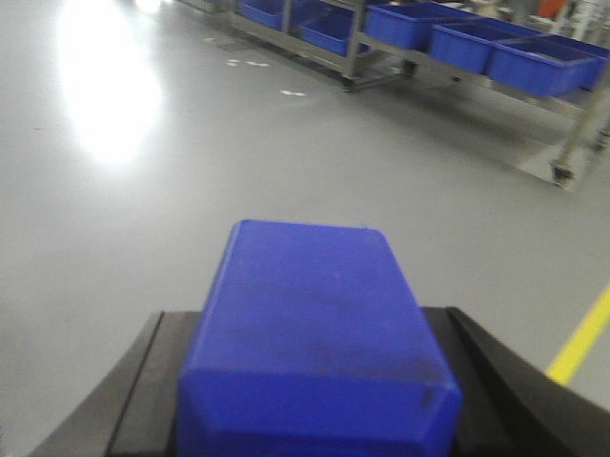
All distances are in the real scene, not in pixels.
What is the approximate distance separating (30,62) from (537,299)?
3.071m

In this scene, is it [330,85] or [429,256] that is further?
[330,85]

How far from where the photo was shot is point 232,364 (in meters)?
0.074

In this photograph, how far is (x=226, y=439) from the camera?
0.220 ft

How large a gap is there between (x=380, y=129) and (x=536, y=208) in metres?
0.941

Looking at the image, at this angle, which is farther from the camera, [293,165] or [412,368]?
[293,165]

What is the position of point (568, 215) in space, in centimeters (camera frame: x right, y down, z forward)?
(116.1, 1.9, 209.5)

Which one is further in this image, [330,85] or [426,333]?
[330,85]

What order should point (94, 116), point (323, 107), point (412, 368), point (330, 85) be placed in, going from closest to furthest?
point (412, 368) → point (94, 116) → point (323, 107) → point (330, 85)

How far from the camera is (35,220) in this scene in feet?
5.571

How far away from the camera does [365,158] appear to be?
236.2 centimetres

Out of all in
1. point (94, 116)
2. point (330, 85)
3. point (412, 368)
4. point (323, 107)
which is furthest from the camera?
point (330, 85)

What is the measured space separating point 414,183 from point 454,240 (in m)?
0.433

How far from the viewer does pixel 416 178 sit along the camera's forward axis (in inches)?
88.24

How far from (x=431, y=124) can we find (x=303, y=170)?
1.029 metres

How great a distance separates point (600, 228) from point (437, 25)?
1293 millimetres

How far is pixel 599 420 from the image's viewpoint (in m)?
0.073

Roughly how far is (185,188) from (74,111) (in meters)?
0.931

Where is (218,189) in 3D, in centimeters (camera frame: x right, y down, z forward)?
(-36.5, -9.1, 198.8)

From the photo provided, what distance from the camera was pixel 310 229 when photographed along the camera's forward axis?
0.122 m

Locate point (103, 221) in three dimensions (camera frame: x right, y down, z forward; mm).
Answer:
(-738, 37, 1731)

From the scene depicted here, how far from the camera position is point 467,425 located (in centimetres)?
8.1

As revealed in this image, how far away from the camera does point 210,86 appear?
2.954 m
